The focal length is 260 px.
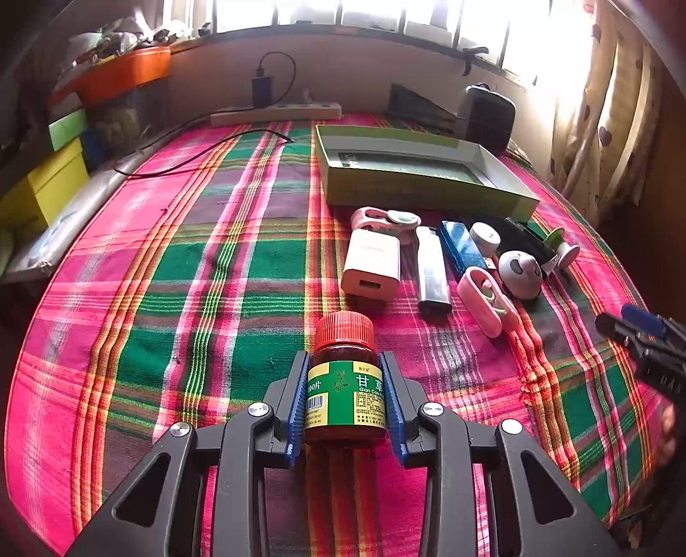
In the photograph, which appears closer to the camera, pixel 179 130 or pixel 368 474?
pixel 368 474

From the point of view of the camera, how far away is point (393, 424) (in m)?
0.077

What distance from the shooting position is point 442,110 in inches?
18.25

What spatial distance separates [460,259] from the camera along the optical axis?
0.171 meters

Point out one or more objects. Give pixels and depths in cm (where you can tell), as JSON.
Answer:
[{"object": "open green box", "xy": [425, 172]}, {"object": "white charger", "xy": [372, 263], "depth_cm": 14.9}, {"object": "plaid cloth", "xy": [171, 278], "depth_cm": 15.5}, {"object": "brown medicine bottle", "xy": [345, 381], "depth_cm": 9.0}]

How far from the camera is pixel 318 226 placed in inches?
7.81

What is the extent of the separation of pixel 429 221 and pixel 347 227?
76 mm

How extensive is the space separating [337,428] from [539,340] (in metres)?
0.155

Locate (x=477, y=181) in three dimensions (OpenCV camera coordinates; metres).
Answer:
(0.179, -0.144, 0.296)

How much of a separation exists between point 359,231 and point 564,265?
216 mm

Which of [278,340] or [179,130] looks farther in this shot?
[179,130]

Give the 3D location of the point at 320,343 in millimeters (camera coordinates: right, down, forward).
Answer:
(-9, 22, 108)

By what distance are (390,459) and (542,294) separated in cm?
18.3

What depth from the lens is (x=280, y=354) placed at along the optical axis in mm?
131

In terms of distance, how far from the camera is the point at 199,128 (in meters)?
0.400

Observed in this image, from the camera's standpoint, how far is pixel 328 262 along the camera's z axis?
0.175 metres

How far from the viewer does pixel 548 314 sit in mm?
163

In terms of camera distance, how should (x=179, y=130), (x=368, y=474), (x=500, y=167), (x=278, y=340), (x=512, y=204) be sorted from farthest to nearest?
(x=179, y=130), (x=500, y=167), (x=512, y=204), (x=278, y=340), (x=368, y=474)
